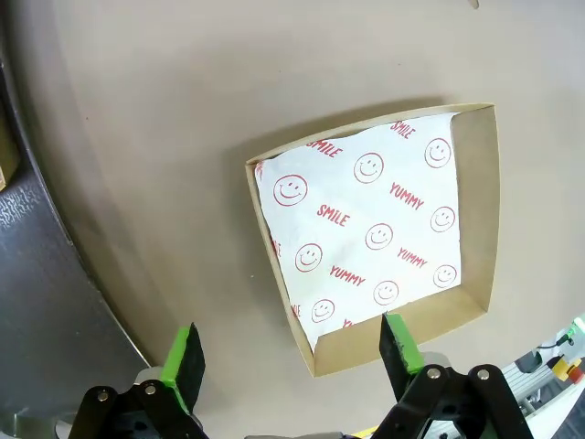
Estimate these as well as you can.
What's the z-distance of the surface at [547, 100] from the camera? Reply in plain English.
Estimated at 6.8 in.
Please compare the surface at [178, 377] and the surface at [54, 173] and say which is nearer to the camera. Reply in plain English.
The surface at [178, 377] is the nearer one.
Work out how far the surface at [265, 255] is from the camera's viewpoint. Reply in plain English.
The surface at [265, 255] sits about 7.4 in away.
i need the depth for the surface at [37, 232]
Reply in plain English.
Roughly 6.2 in from the viewpoint.
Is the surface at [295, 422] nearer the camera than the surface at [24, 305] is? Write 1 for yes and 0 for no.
0
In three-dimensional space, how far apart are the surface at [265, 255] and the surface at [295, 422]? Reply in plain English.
Close to 6.8 in.
